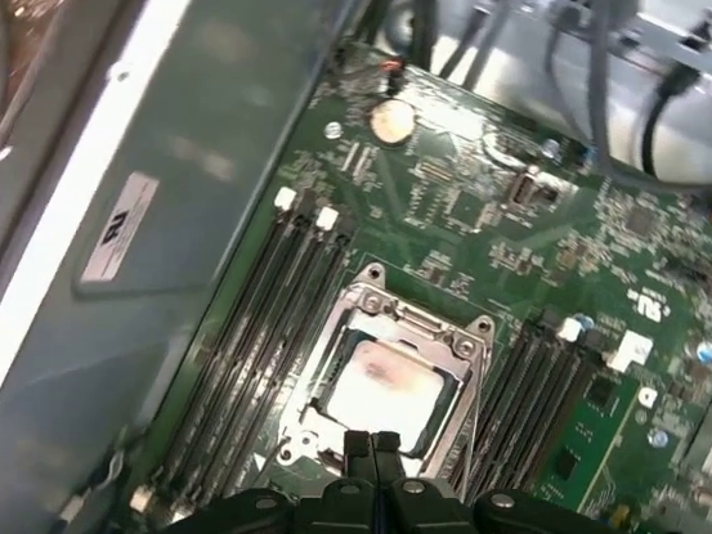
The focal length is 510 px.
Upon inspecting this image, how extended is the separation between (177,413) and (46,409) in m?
0.11

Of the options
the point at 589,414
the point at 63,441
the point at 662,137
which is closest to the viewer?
the point at 63,441

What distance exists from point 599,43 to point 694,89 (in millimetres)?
112

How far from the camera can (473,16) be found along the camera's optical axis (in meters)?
0.25

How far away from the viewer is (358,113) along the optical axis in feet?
0.78

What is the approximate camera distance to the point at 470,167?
23.8 centimetres

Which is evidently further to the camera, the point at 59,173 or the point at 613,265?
the point at 613,265

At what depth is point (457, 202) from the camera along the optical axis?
9.37 inches

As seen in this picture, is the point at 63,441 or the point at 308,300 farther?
the point at 308,300

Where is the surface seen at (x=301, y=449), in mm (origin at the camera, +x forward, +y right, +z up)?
(233, -25, -83)

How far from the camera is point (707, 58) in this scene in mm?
161

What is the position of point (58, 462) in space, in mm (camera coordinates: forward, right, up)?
(164, -97, -64)

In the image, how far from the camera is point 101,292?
5.30 inches

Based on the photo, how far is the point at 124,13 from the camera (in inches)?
3.53

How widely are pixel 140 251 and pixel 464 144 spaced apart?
155 mm

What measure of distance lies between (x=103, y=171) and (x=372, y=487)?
86 mm

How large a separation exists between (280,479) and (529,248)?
15.7cm

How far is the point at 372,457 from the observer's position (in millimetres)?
135

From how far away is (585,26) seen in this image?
0.25 m

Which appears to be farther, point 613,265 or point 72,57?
point 613,265

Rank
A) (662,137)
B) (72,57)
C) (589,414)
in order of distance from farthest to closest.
(662,137) → (589,414) → (72,57)

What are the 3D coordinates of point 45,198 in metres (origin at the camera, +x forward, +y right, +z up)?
(0.090, -0.056, 0.012)

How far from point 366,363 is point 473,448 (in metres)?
0.06
